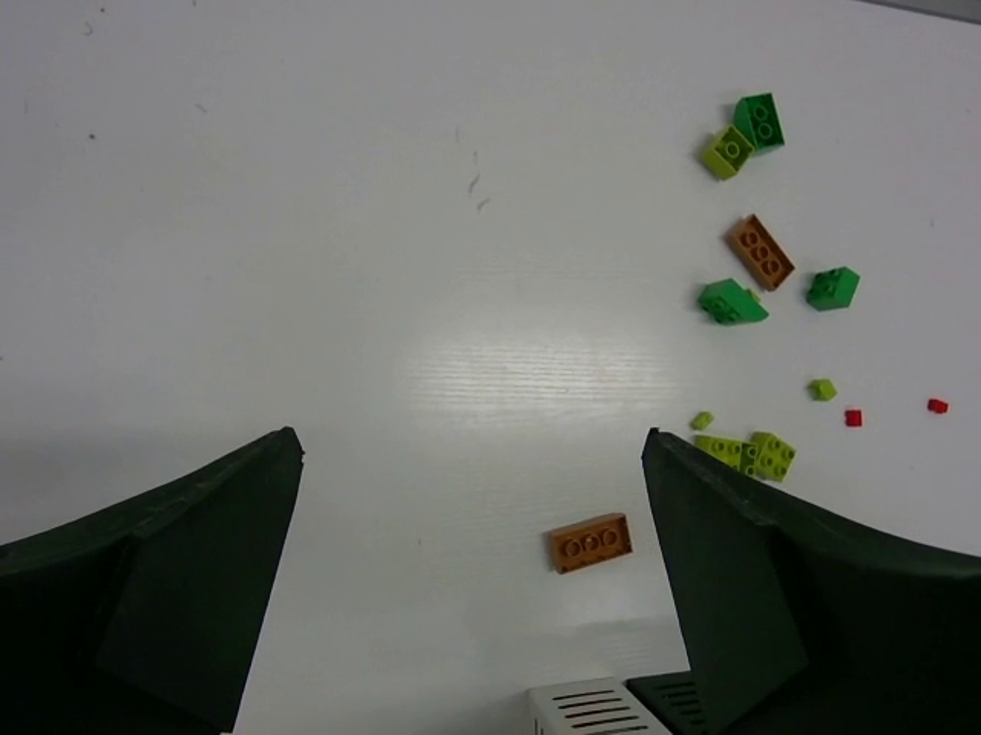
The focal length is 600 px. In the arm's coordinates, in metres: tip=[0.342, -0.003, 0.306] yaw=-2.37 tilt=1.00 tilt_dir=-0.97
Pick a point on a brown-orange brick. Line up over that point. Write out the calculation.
Brown-orange brick: pixel (590, 542)
Going straight down, the gripper lands at: (375, 438)
Error right in the picture: about 0.168 m
Error up in the picture: about -0.083 m
Picture right, in the arm's axes = (cos(yaw), sin(yaw)) = (cos(-2.37), sin(-2.37)) = (-0.717, -0.697)
Picture up, in the arm's axes = (-sin(yaw), cos(yaw)) = (0.697, -0.717)
Move = error right * picture right + error up * picture up = 0.168 * (-0.717, -0.697) + (-0.083) * (0.697, -0.717) = (-0.178, -0.058) m
Goal = tip + move = (0.342, -0.003) + (-0.178, -0.058) = (0.164, -0.061) m
Length of the move = sqrt((-0.178)^2 + (-0.058)^2) = 0.187 m
Lined up before the move (within 0.02 m)? 0.187 >= 0.02, so no
